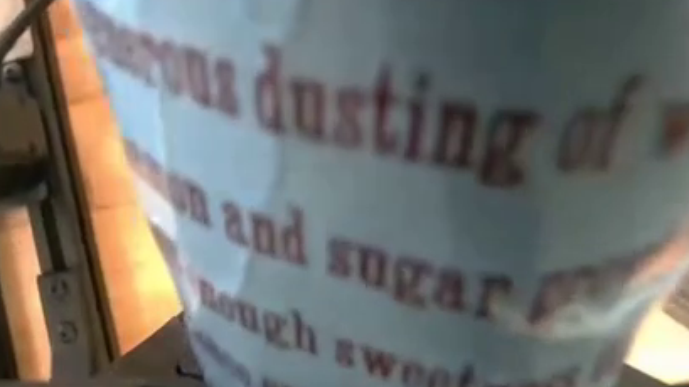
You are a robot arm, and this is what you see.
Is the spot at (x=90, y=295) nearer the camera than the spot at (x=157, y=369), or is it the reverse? spot at (x=157, y=369)
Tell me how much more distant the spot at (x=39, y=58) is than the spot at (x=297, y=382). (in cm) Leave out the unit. 18.1
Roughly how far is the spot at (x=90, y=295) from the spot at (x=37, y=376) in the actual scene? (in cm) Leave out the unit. 5.3
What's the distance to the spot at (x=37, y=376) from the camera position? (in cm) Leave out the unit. 26.3
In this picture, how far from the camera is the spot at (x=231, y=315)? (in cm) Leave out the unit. 6.1
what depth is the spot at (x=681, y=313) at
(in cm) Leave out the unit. 25.6
